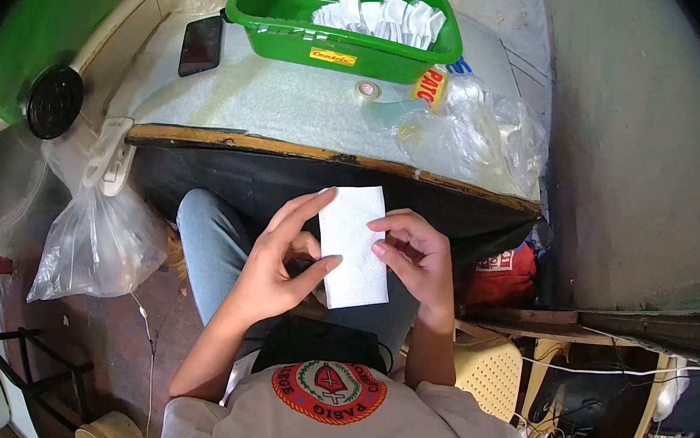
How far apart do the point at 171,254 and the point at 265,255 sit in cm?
92.8

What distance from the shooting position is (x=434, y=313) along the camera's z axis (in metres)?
0.297

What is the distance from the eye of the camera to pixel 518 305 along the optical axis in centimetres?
102.4

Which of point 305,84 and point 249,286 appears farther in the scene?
point 305,84

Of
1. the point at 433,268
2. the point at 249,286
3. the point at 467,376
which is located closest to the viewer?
the point at 249,286

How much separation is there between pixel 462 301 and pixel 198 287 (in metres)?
1.146

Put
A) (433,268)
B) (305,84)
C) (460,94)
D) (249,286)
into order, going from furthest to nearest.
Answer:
1. (460,94)
2. (305,84)
3. (433,268)
4. (249,286)

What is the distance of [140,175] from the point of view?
44.9cm

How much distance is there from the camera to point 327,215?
0.270m

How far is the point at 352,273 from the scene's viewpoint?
27.8 cm

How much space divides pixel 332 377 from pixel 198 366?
0.173 m

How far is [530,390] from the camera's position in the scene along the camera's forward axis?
58.8 cm

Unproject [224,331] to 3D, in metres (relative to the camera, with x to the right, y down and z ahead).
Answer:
(-0.138, 0.122, 0.245)

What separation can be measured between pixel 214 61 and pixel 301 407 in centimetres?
54.9

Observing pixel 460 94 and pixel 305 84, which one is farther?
pixel 460 94

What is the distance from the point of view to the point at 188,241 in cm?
44.6

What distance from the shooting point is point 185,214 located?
17.81 inches

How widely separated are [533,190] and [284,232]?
489 mm

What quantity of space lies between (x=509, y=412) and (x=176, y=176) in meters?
1.043

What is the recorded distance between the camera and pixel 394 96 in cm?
42.7

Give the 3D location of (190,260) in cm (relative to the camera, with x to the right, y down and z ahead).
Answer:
(-31.3, 7.9, 44.5)

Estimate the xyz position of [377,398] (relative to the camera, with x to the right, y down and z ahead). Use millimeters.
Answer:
(33, 208, 253)
